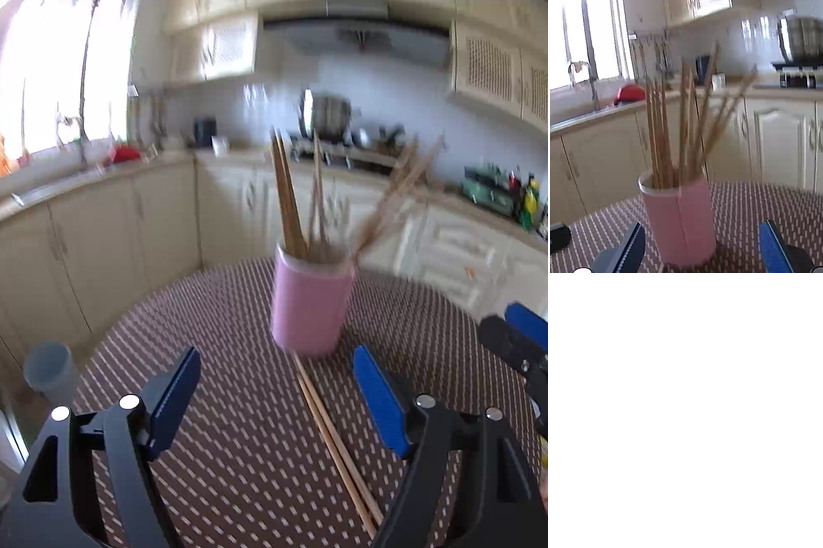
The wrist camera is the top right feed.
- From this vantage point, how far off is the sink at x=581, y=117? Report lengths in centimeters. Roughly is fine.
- Close to 123 centimeters.
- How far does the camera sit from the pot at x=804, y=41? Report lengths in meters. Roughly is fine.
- 1.12 meters.
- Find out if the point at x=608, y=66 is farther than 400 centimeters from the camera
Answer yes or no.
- No
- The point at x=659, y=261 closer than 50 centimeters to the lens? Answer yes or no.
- Yes
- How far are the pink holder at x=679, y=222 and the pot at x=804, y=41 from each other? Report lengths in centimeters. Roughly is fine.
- ~121 centimeters
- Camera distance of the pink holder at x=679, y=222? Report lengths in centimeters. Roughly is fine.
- That's 26 centimeters.
